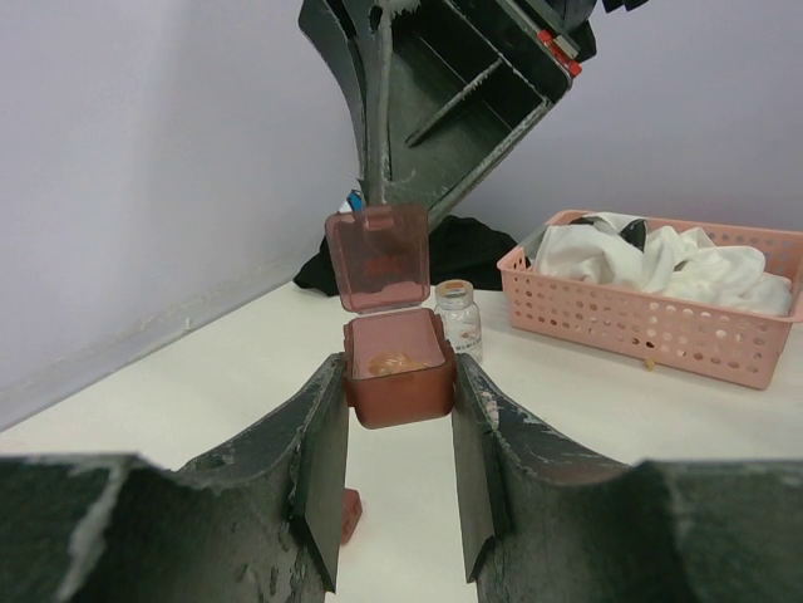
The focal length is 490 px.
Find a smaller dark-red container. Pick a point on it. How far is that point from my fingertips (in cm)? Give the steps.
Where the fingertips would meet: pixel (401, 364), depth ≈ 14.9 cm
Smaller dark-red container: pixel (378, 244), depth ≈ 13.5 cm
Forward = object depth - fingertip depth = 13.5 - 14.9 = -1.4 cm
Right of the fingertips ≈ -0.6 cm
Down from the fingertips ≈ -3.5 cm
Straight-line distance = sqrt(forward^2 + right^2 + down^2) = sqrt((-1.4)^2 + (-0.6)^2 + (-3.5)^2) = 3.8 cm
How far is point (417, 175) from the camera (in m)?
0.15
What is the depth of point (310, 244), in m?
0.89
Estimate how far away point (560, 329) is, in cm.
55.5
